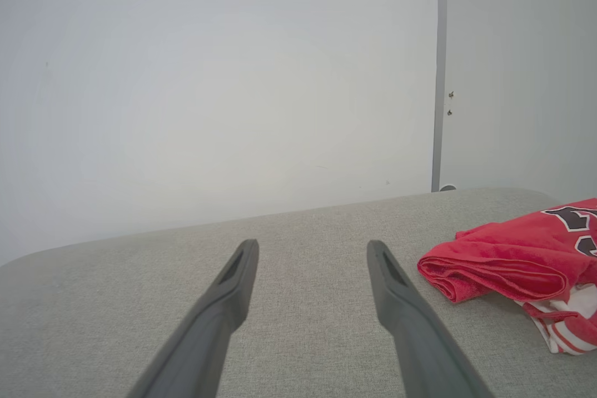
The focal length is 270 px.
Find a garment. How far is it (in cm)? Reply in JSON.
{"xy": [555, 261], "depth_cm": 21.3}
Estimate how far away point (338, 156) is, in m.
0.615
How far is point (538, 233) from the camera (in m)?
0.258
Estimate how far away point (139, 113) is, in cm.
57.9
